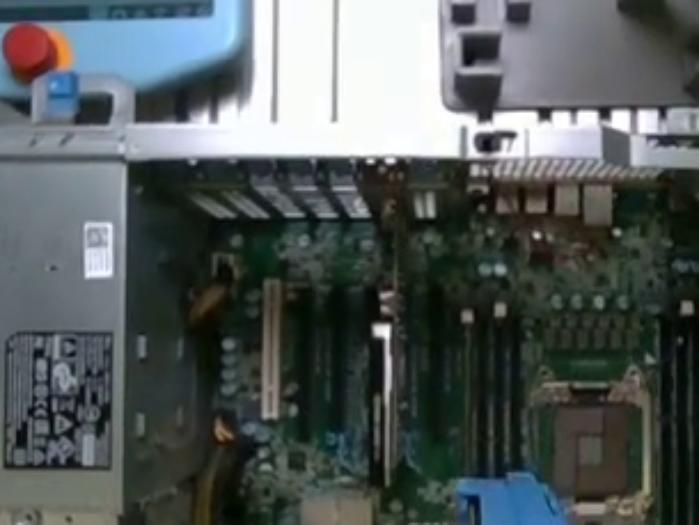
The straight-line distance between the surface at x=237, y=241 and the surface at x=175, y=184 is one hundred seven millimetres.
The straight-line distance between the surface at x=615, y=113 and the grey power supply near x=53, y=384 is three hundred eighty-two millimetres.
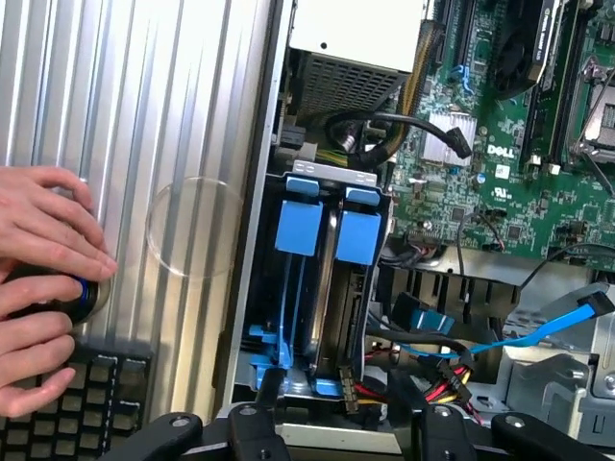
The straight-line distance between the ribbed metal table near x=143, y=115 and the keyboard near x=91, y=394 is two hundred forty-eight millimetres.
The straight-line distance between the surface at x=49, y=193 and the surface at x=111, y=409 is one hundred ninety millimetres.
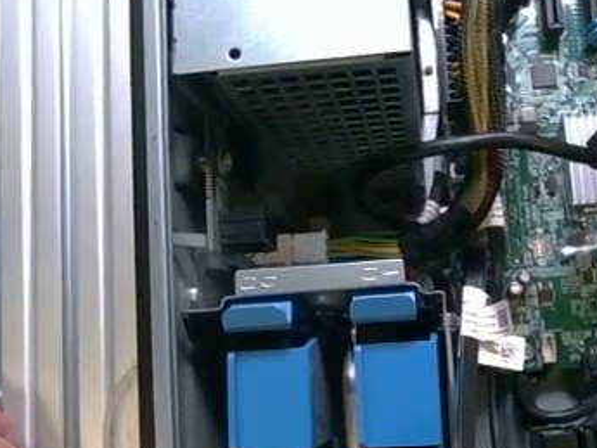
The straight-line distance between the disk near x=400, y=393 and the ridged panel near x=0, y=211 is two hundred ninety-two millimetres.
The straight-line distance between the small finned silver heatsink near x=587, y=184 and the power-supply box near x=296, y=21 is one hundred seventy-four millimetres.
